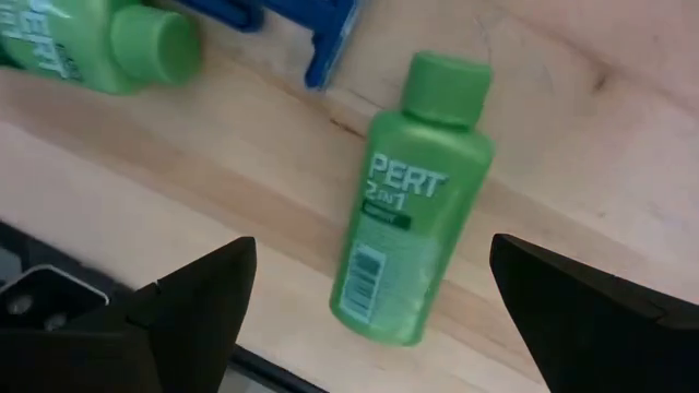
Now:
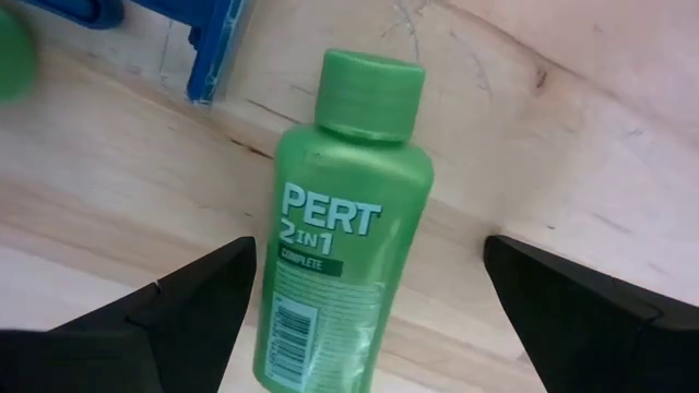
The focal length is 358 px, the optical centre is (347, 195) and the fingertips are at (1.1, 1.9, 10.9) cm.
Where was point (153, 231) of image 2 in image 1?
[263, 188]
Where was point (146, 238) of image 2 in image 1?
[257, 193]
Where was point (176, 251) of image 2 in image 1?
[275, 205]
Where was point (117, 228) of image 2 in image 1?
[238, 183]
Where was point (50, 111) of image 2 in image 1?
[204, 94]
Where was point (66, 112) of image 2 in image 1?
[214, 95]
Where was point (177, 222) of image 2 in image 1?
[280, 182]
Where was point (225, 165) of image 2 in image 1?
[325, 140]
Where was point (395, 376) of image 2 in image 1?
[445, 334]
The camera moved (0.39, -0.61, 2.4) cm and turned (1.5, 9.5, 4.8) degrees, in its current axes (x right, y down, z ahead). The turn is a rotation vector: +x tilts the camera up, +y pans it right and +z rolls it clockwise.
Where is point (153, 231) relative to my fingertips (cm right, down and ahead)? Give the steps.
Same point in image 1: (263, 188)
Lens distortion: small
With the camera's turn undone = (263, 188) rotated by (-1.5, -9.5, -4.8) degrees = (197, 207)
Disparity in x = 197 − 153 = 44 px
Pixels from centre = 197 − 347 = -150 px
Depth = (focal length × move right − pixels from centre × move ahead) ÷ disparity = (358 × 0.39 − (-150) × 2.4) ÷ 44 = (139.62 − (-360)) ÷ 44 = 499.62 ÷ 44 = 11.4 cm
Right of the camera = (x − centre x) × depth ÷ focal length = (153 − 347) × 11.4 ÷ 358 = -6.2 cm
Down from the camera = (y − centre y) × depth ÷ focal length = (231 − 195) × 11.4 ÷ 358 = 1.1 cm
From the fingertips = (right, down, depth) − fingertips = (-6.2, 1.1, 11.4) − (1.1, 1.9, 10.9) = (-7.3, -0.8, 0.5) cm
Would the fingertips close on that exact spot? no
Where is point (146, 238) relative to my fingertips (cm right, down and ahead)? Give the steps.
Same point in image 1: (257, 193)
Lens distortion: small
With the camera's turn undone = (257, 193) rotated by (-1.5, -9.5, -4.8) degrees = (191, 213)
Disparity in x = 191 − 146 = 45 px
Pixels from centre = 191 − 347 = -156 px
Depth = (focal length × move right − pixels from centre × move ahead) ÷ disparity = (358 × 0.39 − (-156) × 2.4) ÷ 45 = (139.62 − (-374.4)) ÷ 45 = 514.02 ÷ 45 = 11.4 cm
Right of the camera = (x − centre x) × depth ÷ focal length = (146 − 347) × 11.4 ÷ 358 = -6.4 cm
Down from the camera = (y − centre y) × depth ÷ focal length = (238 − 195) × 11.4 ÷ 358 = 1.4 cm
From the fingertips = (right, down, depth) − fingertips = (-6.4, 1.4, 11.4) − (1.1, 1.9, 10.9) = (-7.5, -0.5, 0.5) cm
Would the fingertips close on that exact spot? no
